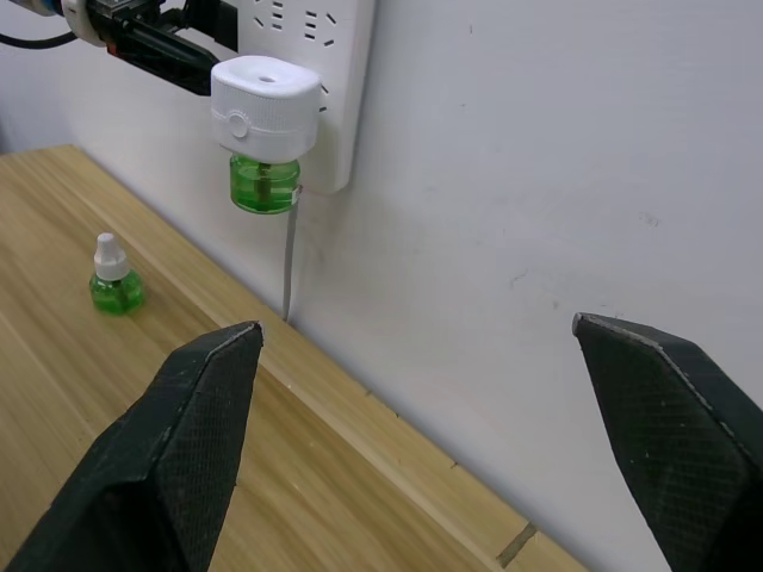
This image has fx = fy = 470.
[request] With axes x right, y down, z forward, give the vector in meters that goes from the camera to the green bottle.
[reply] -0.254, 0.008, 0.446
